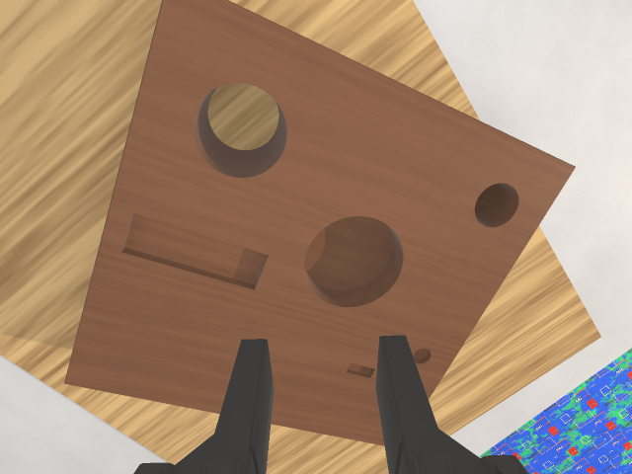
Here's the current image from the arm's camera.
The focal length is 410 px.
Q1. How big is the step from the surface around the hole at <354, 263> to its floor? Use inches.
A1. Around 0.7 inches

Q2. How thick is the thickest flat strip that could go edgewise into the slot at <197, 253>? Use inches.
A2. Around 0.8 inches

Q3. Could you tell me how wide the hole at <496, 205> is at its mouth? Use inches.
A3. Around 0.9 inches

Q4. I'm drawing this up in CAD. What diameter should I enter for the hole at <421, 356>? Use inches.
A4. Around 0.4 inches

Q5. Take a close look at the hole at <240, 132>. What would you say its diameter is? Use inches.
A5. Around 1.5 inches

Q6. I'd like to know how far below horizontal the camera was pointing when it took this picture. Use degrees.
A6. Around 66°

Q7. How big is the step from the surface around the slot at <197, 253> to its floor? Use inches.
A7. Around 0.2 inches

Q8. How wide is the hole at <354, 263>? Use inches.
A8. Around 1.9 inches

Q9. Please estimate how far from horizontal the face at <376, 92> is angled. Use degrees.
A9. Around 0°

